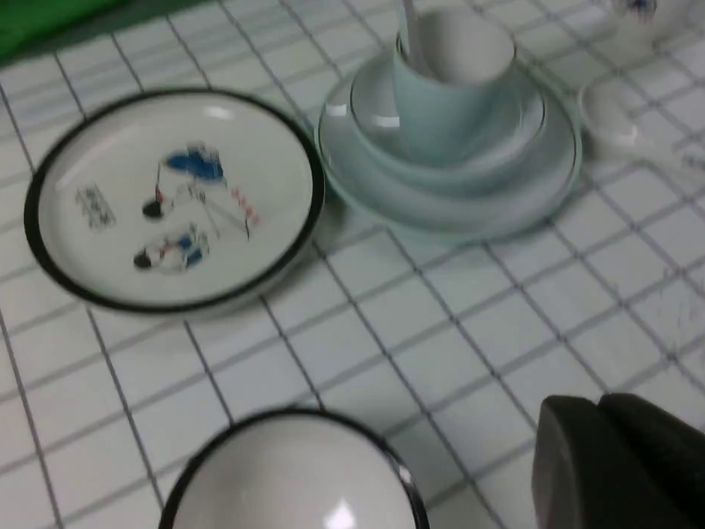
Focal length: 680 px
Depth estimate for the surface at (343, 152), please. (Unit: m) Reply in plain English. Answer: The distance from the camera to the surface at (343, 152) is 0.470 meters.
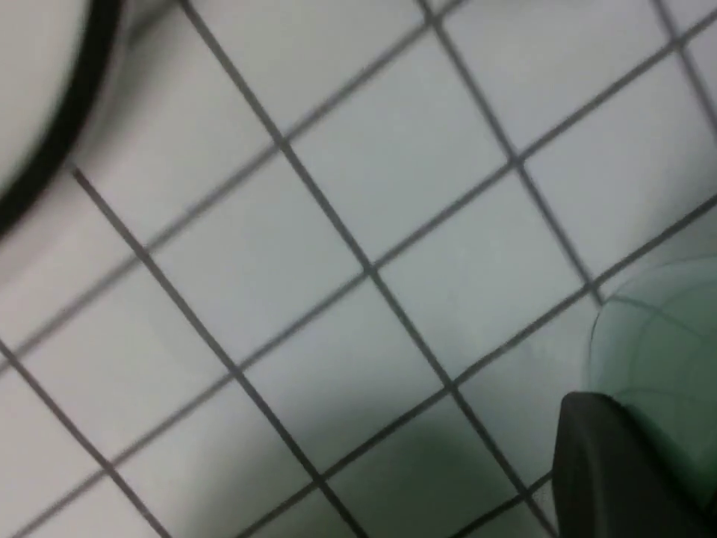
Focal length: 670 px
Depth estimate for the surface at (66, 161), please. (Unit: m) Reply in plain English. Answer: The distance from the camera to the surface at (66, 161) is 0.153 meters.
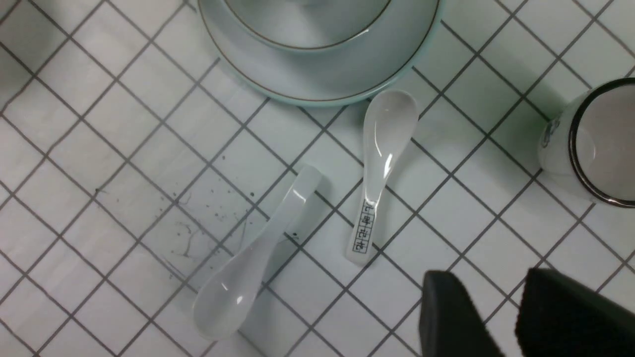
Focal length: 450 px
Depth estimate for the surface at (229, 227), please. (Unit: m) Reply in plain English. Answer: The distance from the camera to the surface at (229, 227) is 0.351 meters.
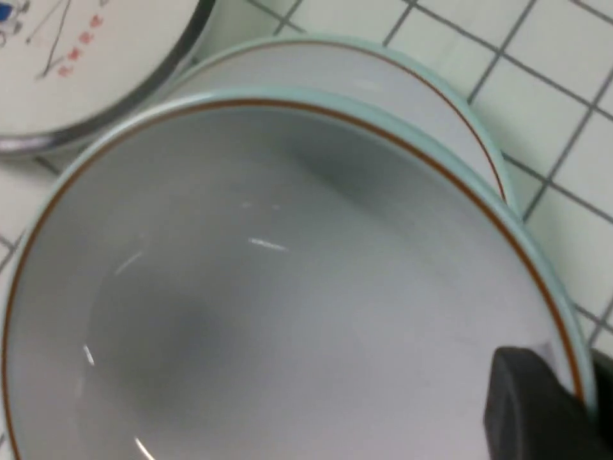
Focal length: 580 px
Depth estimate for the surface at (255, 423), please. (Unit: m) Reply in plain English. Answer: The distance from the camera to the surface at (255, 423) is 0.154 meters.
